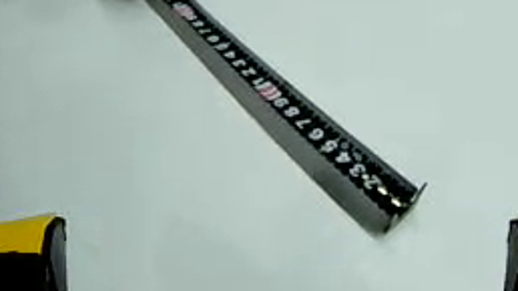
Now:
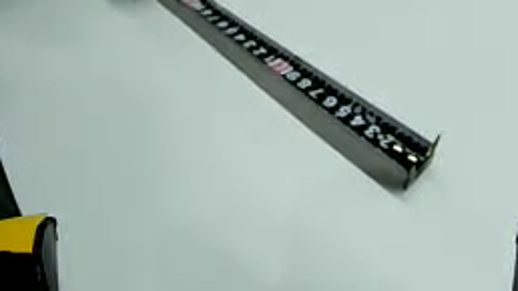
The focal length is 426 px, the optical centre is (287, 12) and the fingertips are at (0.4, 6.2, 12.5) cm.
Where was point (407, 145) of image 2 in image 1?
[391, 189]
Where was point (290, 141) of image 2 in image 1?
[274, 168]
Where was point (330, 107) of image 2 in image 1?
[315, 140]
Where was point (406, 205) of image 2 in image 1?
[387, 249]
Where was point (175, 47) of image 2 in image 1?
[163, 55]
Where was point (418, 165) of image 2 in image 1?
[401, 211]
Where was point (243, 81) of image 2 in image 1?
[230, 101]
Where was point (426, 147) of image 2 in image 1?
[411, 192]
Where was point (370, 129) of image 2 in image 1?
[355, 167]
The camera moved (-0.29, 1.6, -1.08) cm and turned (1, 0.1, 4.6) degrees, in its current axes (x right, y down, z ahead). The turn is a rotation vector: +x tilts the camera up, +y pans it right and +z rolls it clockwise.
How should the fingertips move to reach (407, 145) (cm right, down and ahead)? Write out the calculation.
In image 1: (391, 189)
Lens distortion: too large to triangulate
Depth by eye ≈ 19.1 cm
Right of the camera ≈ 5.7 cm
Down from the camera ≈ 6.4 cm
Offset = (right, down, depth) - fingertips = (5.7, 6.4, 19.1) - (0.4, 6.2, 12.5) = (5.3, 0.2, 6.6) cm
Is that point where the fingertips would close? no
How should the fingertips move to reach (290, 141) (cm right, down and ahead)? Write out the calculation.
In image 1: (274, 168)
Lens distortion: too large to triangulate
Depth by eye ≈ 20.7 cm
Right of the camera ≈ 0.1 cm
Down from the camera ≈ 6.5 cm
Offset = (right, down, depth) - fingertips = (0.1, 6.5, 20.7) - (0.4, 6.2, 12.5) = (-0.3, 0.3, 8.2) cm
Is that point where the fingertips would close? no
